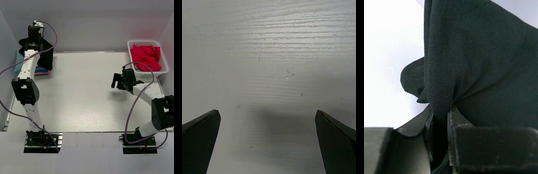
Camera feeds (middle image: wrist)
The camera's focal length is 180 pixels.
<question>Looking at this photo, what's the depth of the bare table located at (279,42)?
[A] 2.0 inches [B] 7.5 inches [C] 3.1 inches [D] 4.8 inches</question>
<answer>B</answer>
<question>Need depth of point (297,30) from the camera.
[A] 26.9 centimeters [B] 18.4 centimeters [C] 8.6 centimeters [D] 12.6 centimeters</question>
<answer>B</answer>
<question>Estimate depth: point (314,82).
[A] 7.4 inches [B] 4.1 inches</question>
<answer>A</answer>
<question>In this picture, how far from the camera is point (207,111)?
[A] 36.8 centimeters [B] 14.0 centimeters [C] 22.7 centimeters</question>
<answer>C</answer>
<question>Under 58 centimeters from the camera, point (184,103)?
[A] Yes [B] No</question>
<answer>A</answer>
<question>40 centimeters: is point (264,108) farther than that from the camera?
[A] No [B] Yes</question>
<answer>A</answer>
